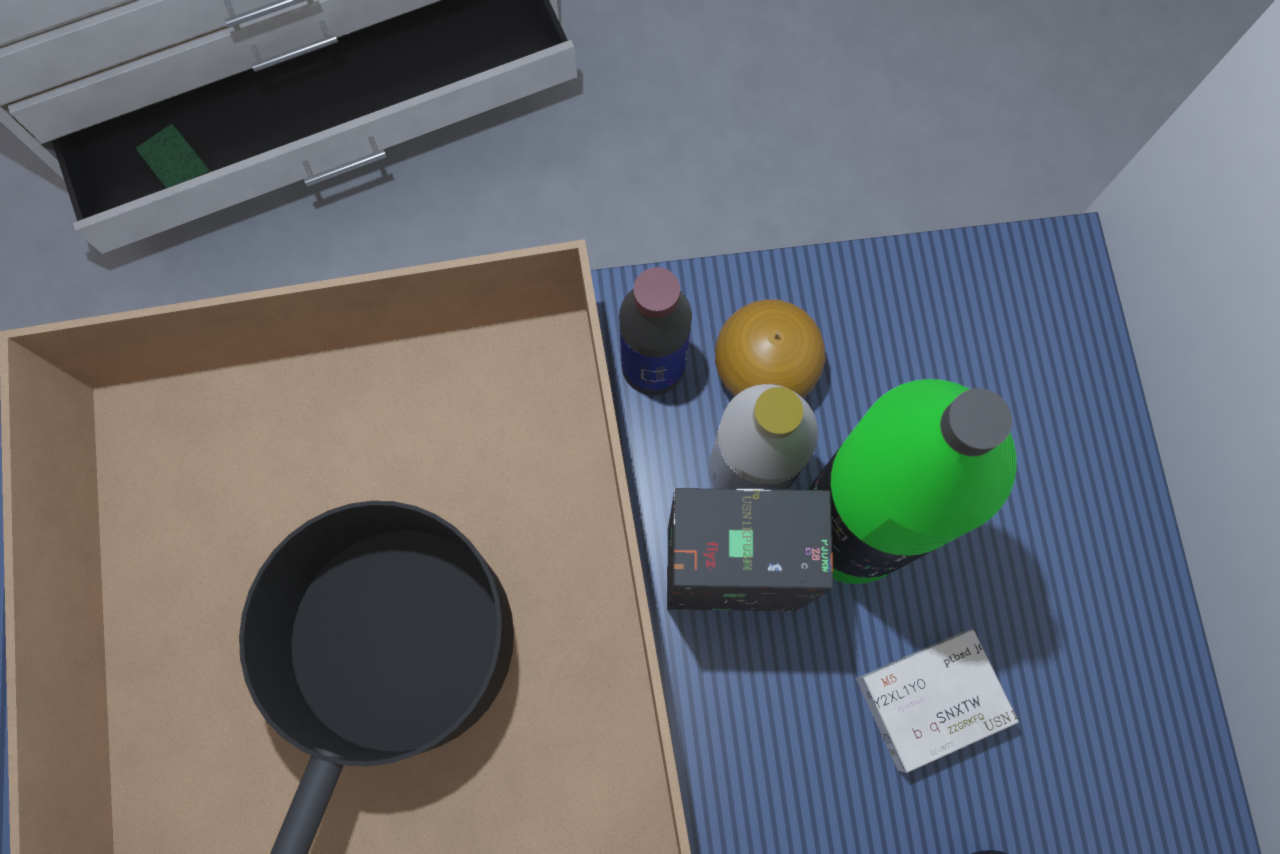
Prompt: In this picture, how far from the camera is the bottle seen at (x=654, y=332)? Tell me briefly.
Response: Looks like 71.4 centimeters.

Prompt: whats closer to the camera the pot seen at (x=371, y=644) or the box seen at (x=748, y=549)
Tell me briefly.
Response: The box, I think.

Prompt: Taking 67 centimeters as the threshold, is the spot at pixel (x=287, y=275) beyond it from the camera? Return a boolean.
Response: True

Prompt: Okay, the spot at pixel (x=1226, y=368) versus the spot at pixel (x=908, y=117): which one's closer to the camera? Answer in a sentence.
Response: That would be the spot at pixel (x=1226, y=368).

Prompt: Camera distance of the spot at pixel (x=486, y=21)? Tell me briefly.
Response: 158.6 centimeters from the camera.

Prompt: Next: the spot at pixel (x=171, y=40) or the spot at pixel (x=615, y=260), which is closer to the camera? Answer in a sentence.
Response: That would be the spot at pixel (x=171, y=40).

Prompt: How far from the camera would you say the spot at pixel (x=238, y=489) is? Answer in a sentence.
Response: The camera is 81.3 centimeters from the spot at pixel (x=238, y=489).

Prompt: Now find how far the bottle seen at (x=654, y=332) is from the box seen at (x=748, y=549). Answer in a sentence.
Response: They're about 16.3 centimeters apart.

